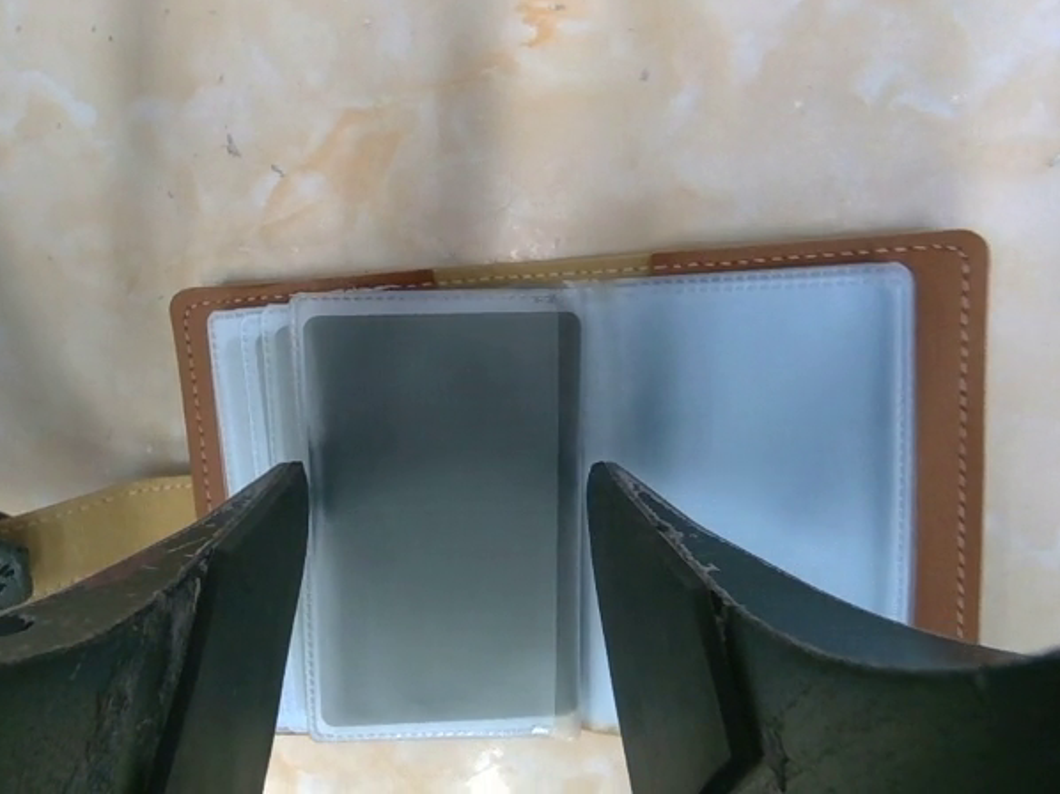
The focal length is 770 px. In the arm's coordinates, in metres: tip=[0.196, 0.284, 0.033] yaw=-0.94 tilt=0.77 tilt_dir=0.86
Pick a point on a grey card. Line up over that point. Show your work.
Grey card: at (440, 475)
Going straight down, the gripper lands at: (454, 472)
Offset right in the image ~ -0.003 m
Offset up in the image ~ -0.002 m
Image right, in the arm's axes = (cos(yaw), sin(yaw)) = (cos(-0.94), sin(-0.94)) = (0.590, -0.808)
Image up, in the arm's axes = (-sin(yaw), cos(yaw)) = (0.808, 0.590)
Move = offset right * image right + offset up * image up = -0.003 * (0.590, -0.808) + (-0.002) * (0.808, 0.590) = (-0.003, 0.001) m
Goal = tip + move = (0.196, 0.284) + (-0.003, 0.001) = (0.193, 0.285) m
Length of the move = sqrt((-0.003)**2 + 0.001**2) = 0.003 m
Lined up already (within 0.02 m)? 0.003 < 0.02, so yes
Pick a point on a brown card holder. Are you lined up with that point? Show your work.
Brown card holder: at (763, 422)
Going straight down, the gripper lands at: (454, 472)
Offset right in the image ~ 0.060 m
Offset up in the image ~ 0.011 m
Image right, in the arm's axes = (cos(yaw), sin(yaw)) = (cos(-0.94), sin(-0.94)) = (0.590, -0.808)
Image up, in the arm's axes = (-sin(yaw), cos(yaw)) = (0.808, 0.590)
Move = offset right * image right + offset up * image up = 0.060 * (0.590, -0.808) + 0.011 * (0.808, 0.590) = (0.044, -0.042) m
Goal = tip + move = (0.196, 0.284) + (0.044, -0.042) = (0.240, 0.242) m
Length of the move = sqrt(0.044**2 + (-0.042)**2) = 0.061 m
Lined up (within 0.02 m)? 0.061 >= 0.02, so no
